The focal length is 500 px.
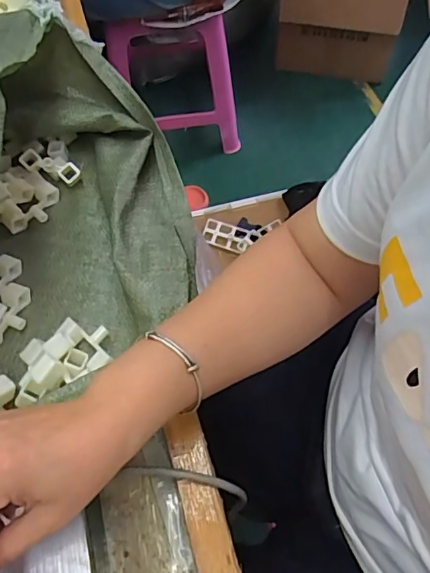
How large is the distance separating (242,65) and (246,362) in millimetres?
1485

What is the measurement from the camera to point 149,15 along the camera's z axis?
3.355 feet

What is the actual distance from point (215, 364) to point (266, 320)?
1.97 inches

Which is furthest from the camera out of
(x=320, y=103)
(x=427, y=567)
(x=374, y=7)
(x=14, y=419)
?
(x=320, y=103)

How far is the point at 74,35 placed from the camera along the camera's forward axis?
1.651 ft

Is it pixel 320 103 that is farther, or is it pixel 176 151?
pixel 320 103

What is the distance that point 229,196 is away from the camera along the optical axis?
151.1cm

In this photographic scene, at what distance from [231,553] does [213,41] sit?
3.598 feet

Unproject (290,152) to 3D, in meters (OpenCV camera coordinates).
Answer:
(0.233, -0.418, 1.522)

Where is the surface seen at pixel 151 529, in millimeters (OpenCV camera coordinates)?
(-47, 178, 391)

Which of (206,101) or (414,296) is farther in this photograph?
(206,101)

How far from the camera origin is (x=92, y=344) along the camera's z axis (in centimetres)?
44.3

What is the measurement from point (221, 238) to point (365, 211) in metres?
0.614

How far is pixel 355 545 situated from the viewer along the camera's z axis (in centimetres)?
42.5

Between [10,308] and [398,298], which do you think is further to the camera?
[10,308]

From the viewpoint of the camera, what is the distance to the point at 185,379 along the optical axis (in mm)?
341

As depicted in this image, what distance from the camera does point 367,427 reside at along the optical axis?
1.309 feet

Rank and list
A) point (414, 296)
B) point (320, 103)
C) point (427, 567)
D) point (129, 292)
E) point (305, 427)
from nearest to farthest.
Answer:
point (414, 296) → point (427, 567) → point (129, 292) → point (305, 427) → point (320, 103)

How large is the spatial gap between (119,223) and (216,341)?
0.177 meters

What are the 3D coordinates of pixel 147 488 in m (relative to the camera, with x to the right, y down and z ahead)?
(-0.053, 0.153, 0.401)

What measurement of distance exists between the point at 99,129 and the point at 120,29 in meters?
0.689

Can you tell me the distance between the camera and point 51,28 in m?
0.505

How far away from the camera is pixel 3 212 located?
506mm
